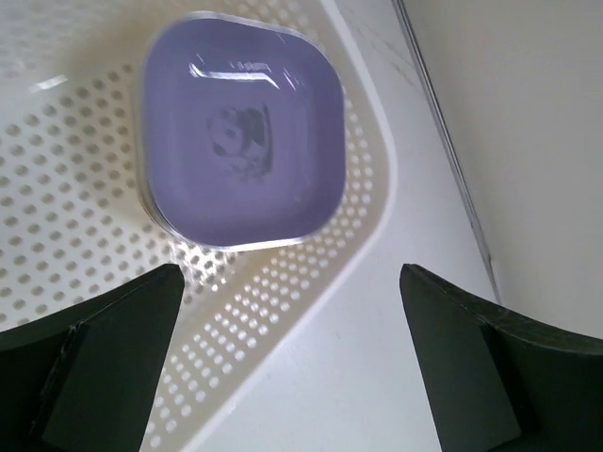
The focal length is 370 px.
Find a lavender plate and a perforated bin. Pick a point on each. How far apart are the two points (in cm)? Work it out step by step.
Lavender plate: at (243, 127), depth ~ 25.4 cm
Perforated bin: at (78, 234), depth ~ 24.4 cm
Gap across the image ~ 13.2 cm
Depth gap = 25.4 - 24.4 = 1.0 cm
Distance = sqrt(gap across the image**2 + depth gap**2) = sqrt(13.2**2 + 1.0**2) = 13.2 cm
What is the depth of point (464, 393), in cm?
9.3
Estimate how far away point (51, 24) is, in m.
0.19
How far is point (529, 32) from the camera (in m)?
0.36
